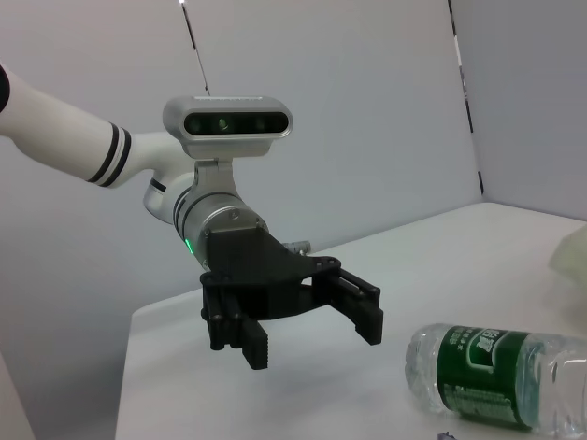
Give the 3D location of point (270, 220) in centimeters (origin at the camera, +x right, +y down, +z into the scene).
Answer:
(-3.6, 0.1, 89.0)

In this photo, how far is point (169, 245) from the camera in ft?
2.831

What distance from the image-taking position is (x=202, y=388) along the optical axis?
0.542 m

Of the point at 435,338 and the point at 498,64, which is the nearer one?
the point at 435,338

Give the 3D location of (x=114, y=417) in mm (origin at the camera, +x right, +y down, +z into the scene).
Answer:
(-278, 307, 891)

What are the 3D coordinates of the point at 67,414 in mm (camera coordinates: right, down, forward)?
(-345, 298, 878)

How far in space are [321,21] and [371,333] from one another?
62.4 centimetres

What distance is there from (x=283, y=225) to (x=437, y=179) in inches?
10.58

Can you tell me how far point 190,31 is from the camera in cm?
81.3

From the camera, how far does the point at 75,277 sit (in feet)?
2.762

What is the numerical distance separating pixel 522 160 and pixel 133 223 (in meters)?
0.578

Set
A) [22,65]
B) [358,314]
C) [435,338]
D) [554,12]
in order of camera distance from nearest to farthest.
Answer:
[358,314] → [435,338] → [554,12] → [22,65]

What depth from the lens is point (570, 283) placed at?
1.867 feet

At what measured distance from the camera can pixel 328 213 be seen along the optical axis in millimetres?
908

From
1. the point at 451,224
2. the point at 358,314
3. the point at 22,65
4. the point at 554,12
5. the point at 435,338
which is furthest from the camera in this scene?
the point at 451,224

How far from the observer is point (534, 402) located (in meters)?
0.344

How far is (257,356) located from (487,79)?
0.688 metres

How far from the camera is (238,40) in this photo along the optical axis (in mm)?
829

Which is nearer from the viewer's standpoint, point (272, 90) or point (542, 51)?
point (542, 51)

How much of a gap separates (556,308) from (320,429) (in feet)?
0.834

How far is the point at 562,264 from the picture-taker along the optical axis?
484 mm

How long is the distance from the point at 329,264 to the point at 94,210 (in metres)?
0.554

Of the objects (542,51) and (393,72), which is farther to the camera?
(393,72)
